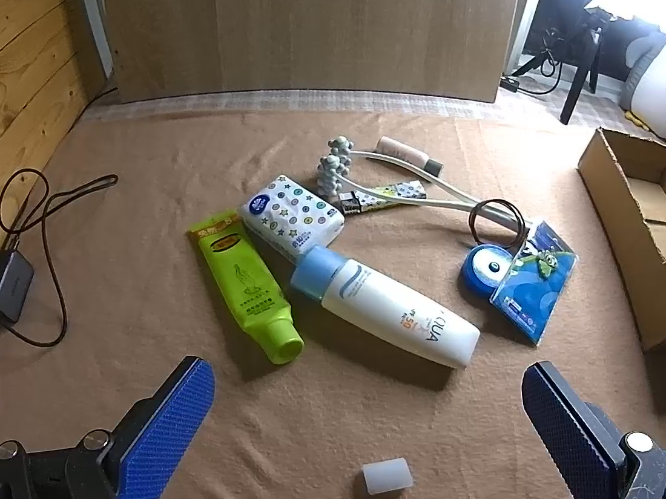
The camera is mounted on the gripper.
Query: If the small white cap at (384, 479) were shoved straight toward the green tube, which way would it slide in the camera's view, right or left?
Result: left
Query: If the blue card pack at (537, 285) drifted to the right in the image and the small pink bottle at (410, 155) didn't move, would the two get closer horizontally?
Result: no
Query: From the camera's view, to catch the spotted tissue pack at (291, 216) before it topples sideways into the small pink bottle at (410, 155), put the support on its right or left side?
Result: right
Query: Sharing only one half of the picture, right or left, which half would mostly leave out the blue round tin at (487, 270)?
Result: left
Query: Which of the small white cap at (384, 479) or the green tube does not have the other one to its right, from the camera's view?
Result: the small white cap
